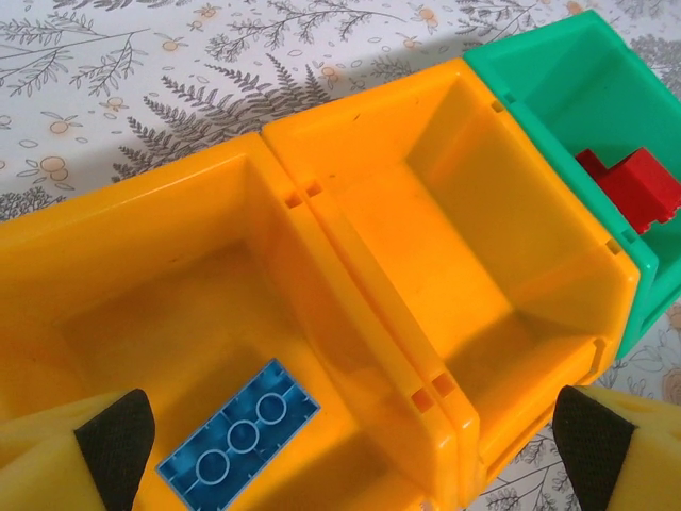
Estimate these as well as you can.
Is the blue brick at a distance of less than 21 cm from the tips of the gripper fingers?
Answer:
yes
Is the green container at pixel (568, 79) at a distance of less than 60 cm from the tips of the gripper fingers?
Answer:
yes
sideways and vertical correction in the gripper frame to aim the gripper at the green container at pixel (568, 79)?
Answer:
right: 15.4 cm, up: 5.8 cm
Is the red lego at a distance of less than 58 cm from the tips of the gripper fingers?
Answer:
yes
